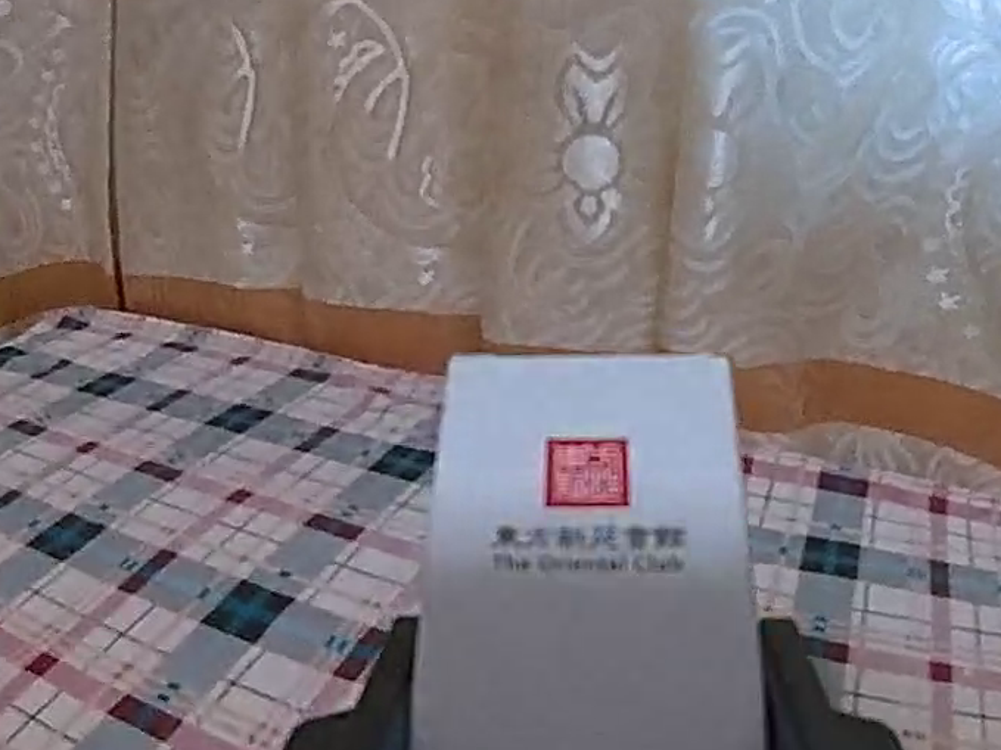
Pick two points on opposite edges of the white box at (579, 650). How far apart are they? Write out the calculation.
Real size ≈ 4.0 cm
Opposite edges: (417, 650), (757, 650)
Size in pixels = 757 − 417 = 340 px
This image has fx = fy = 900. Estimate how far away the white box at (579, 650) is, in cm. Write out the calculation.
Depth = focal length × real size / size in pixels = 900 × 4.0 / 340 = 10.6 cm
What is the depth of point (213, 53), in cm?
38.7
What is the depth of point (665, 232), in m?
0.369
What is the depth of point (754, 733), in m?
0.097
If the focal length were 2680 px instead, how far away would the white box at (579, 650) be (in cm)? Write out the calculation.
Depth = focal length × real size / size in pixels = 2680 × 4.0 / 340 = 31.5 cm
